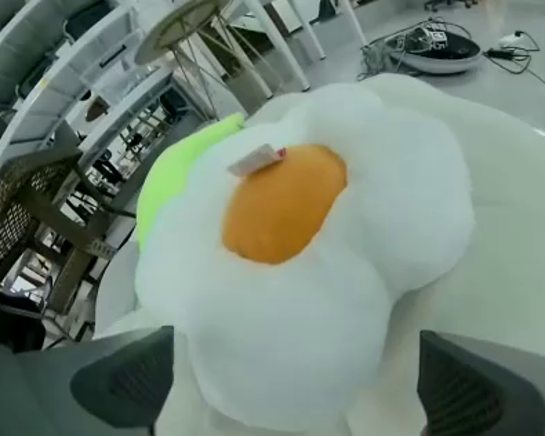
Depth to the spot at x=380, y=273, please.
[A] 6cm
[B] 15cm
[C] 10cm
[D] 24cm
C
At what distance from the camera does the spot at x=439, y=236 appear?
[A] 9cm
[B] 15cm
A
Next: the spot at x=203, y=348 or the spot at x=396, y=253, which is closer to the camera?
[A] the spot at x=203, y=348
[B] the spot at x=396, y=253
B
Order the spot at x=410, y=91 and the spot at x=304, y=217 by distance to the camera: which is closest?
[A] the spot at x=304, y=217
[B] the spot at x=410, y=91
A
